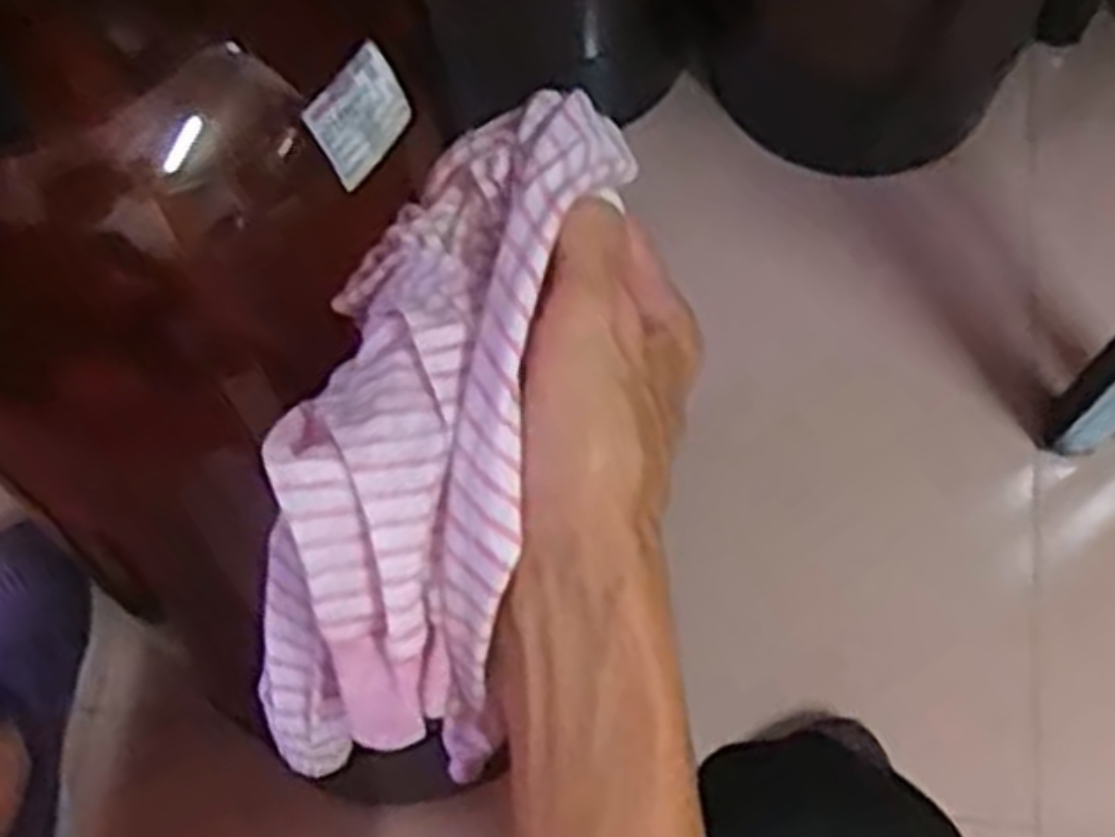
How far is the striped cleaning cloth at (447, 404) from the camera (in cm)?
37.0
